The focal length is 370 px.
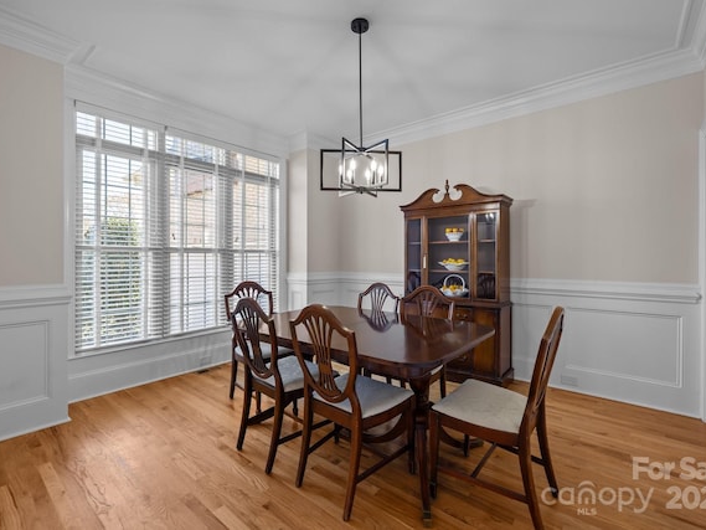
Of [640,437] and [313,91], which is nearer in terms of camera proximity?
[640,437]

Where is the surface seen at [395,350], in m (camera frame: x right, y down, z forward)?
(0.22, 0.44, 1.92)

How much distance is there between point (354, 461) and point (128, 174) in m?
3.22

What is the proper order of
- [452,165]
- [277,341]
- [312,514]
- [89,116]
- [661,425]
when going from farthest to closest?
[452,165]
[89,116]
[661,425]
[277,341]
[312,514]

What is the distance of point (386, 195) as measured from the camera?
4595 millimetres

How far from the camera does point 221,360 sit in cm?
422

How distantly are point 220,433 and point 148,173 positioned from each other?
2501mm

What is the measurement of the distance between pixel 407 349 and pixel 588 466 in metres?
1.34

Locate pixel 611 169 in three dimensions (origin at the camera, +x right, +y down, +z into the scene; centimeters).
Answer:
(219, -81, 308)

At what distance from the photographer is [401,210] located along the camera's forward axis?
161 inches

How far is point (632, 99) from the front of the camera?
118 inches

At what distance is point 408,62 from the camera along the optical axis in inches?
116

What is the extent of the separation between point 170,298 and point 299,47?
2642 mm

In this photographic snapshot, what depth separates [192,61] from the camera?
3.00 meters

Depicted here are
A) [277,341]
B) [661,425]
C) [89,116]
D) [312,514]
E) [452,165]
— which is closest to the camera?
[312,514]

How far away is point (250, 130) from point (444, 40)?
2.56 meters

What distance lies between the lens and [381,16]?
7.89 ft

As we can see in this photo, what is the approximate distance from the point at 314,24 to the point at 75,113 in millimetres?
2181

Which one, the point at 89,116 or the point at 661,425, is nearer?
the point at 661,425

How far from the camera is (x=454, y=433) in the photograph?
2599mm

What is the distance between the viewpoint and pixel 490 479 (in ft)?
6.68

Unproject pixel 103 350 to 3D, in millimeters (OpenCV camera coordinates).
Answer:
(-2201, 757, 3348)

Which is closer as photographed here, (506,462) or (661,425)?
(506,462)
